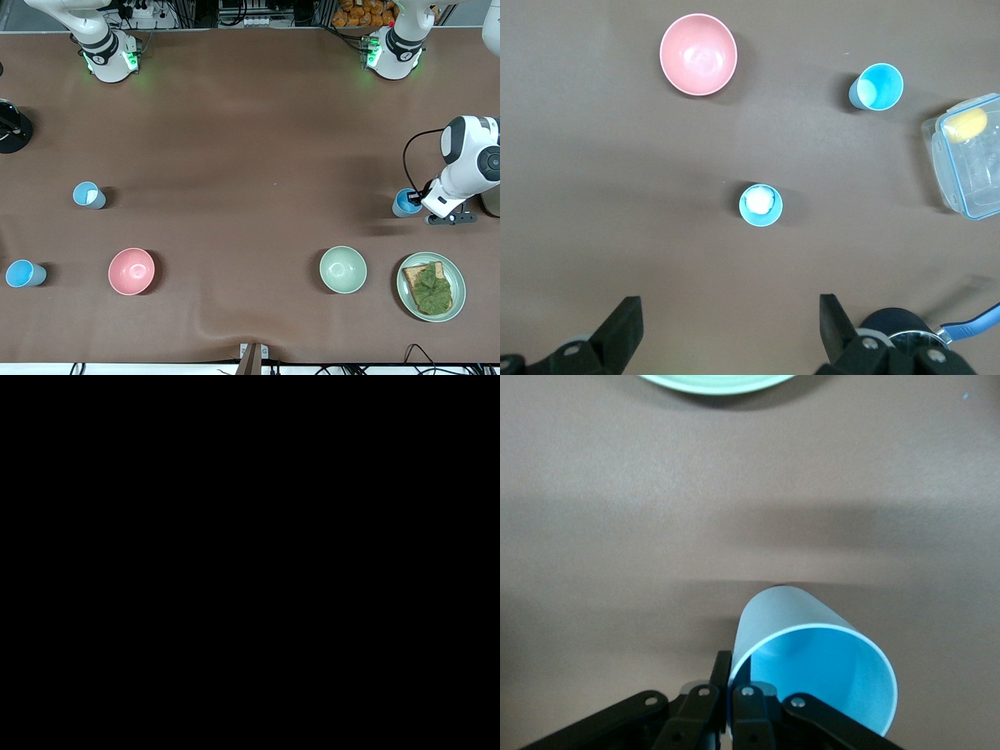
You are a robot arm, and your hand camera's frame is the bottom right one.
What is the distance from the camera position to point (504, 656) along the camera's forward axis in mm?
236

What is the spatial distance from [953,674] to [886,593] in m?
0.084

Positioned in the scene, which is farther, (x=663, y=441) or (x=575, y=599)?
(x=575, y=599)

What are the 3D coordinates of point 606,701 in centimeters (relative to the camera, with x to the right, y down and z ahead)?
(-11.7, 11.0, 24.2)

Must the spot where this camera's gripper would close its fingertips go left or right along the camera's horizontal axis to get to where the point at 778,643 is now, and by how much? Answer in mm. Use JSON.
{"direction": "right", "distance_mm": 29}

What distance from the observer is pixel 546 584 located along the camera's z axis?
22.2 cm

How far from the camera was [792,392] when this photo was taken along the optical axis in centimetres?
18.7

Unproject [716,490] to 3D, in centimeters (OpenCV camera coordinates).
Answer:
(-2.4, -5.0, 20.2)

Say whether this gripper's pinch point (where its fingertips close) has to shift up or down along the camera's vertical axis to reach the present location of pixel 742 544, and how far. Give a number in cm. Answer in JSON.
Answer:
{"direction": "up", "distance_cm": 7.7}

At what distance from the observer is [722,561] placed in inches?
8.37

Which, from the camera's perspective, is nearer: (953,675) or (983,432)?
(983,432)

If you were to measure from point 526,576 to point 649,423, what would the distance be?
0.144 meters

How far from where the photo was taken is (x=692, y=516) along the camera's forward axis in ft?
0.678

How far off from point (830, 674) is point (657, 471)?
6.66 inches

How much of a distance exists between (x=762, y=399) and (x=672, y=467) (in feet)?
0.237

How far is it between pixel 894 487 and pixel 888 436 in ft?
0.105

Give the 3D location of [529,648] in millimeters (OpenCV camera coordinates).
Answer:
(-174, 65, 234)

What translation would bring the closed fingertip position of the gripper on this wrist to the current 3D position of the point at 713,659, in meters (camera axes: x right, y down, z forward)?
(-0.019, 0.008, 0.065)

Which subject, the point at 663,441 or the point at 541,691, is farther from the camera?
the point at 541,691

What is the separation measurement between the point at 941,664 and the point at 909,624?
0.041 m

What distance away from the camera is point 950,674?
0.736 ft

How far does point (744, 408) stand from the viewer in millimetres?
190

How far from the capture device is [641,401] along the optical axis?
192 mm

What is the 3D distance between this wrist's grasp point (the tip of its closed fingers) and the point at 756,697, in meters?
0.052

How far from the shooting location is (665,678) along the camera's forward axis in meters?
0.235
